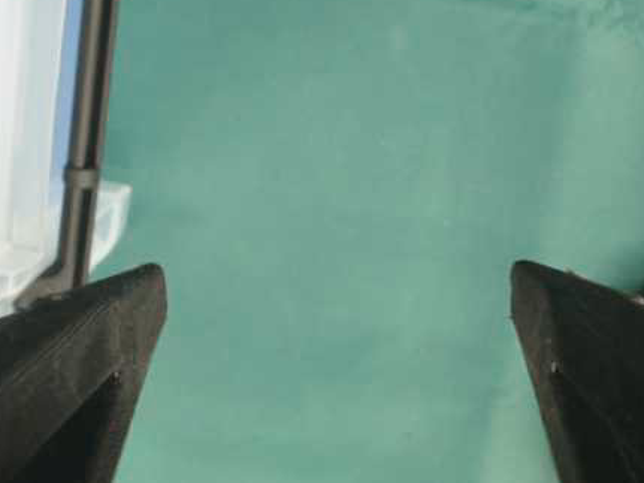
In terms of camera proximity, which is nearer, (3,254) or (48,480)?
(48,480)

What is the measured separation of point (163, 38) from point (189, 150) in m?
0.04

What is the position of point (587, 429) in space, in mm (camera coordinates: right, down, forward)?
(35, 25, 128)

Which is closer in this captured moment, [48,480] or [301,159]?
[48,480]

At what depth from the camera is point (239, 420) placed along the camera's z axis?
0.41m

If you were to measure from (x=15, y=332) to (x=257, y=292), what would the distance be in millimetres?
273

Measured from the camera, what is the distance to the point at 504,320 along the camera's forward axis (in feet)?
1.26

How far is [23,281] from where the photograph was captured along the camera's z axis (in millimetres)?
220

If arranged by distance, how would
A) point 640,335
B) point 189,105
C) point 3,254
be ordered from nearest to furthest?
point 640,335 < point 3,254 < point 189,105

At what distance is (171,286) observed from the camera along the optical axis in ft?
1.28

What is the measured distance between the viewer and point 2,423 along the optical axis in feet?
0.33

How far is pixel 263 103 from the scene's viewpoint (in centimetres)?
36.6

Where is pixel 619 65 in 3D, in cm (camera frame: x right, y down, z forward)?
(10.8, -6.4, 35.2)

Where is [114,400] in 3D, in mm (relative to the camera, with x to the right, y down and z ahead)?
(-29, 22, 136)

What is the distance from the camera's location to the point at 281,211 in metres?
0.38

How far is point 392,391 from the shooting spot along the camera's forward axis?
398 millimetres

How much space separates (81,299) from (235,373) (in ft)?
0.90

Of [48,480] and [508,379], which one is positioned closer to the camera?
[48,480]

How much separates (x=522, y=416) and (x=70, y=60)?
0.787 feet

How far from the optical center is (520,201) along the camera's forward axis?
370mm

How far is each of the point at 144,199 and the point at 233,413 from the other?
97 millimetres

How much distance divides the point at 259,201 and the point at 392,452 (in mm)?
121

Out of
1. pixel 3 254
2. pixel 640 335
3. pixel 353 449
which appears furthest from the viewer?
pixel 353 449
